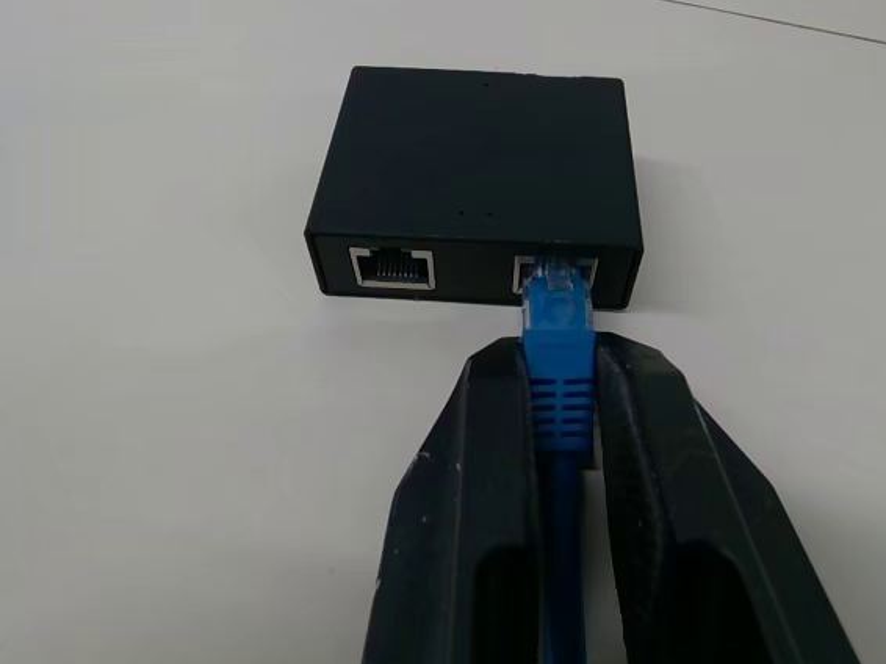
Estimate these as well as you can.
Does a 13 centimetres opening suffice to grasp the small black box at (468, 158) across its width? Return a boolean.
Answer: True
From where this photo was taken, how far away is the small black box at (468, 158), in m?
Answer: 0.110
